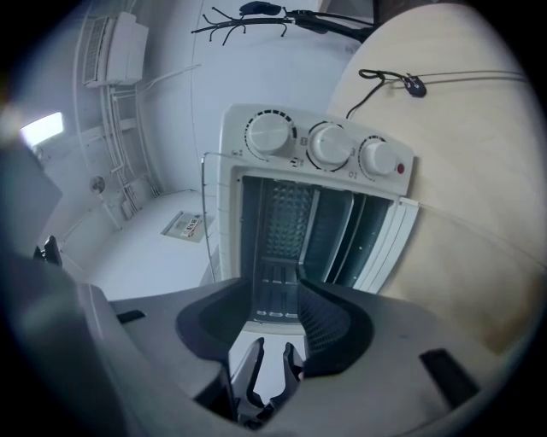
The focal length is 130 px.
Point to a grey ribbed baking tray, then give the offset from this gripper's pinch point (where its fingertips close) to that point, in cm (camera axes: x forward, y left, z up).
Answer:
[275, 300], offset (20.9, -1.1, -18.8)

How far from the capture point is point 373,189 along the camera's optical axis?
0.457ft

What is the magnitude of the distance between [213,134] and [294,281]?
1803 millimetres

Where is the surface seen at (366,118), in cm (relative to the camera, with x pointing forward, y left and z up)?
(24.5, -24.1, 25.2)

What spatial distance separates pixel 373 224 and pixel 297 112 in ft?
0.684

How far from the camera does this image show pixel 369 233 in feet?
0.653

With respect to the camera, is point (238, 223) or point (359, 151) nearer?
point (359, 151)

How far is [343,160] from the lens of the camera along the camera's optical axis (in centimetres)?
11.2

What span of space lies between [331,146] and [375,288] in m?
0.223

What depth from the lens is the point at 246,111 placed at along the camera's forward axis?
0.114 meters

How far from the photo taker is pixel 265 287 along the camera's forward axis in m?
0.359

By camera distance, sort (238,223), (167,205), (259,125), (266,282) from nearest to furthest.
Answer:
(259,125) → (238,223) → (266,282) → (167,205)

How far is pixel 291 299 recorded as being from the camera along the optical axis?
324 mm

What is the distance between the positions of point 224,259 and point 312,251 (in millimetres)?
297

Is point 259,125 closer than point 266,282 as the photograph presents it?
Yes

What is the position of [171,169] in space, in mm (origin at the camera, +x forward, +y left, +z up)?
(1691, 1661, 725)

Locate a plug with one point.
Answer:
[410,84]

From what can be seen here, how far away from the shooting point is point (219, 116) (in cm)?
125.7

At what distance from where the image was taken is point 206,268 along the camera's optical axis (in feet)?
3.359
